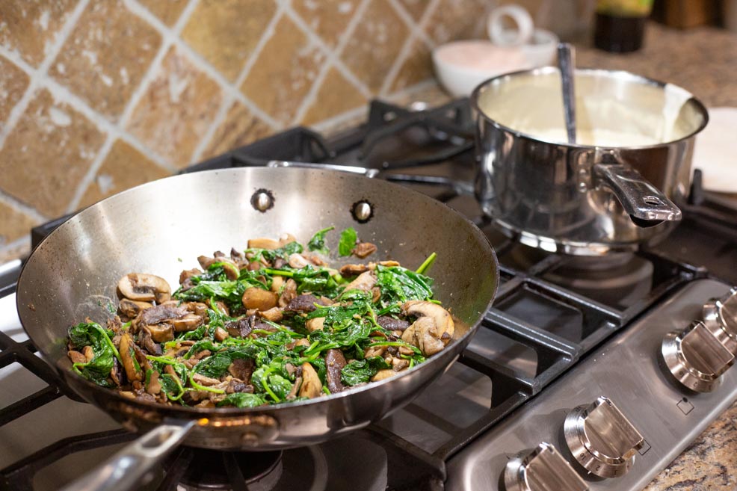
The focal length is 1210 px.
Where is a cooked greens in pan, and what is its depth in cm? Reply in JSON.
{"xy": [264, 326], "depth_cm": 82.7}
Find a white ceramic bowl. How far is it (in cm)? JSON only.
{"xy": [474, 63], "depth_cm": 126.8}
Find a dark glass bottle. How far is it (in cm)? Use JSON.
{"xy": [619, 33], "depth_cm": 142.7}
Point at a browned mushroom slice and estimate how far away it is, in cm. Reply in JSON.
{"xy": [144, 288], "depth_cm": 85.6}
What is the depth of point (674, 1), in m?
1.532
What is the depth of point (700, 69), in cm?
139.6
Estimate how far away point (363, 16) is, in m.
1.221
